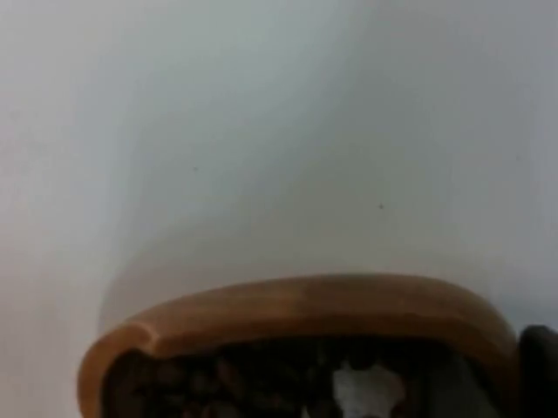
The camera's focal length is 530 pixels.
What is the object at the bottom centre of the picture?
A brown-rimmed container with dark contents
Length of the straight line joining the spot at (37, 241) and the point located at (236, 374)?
~5.7 cm
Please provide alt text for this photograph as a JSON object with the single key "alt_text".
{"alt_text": "A blurry close view of a brown-rimmed container with dark contents and a small whitish patch, set against a plain pale surface."}
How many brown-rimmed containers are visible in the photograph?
One
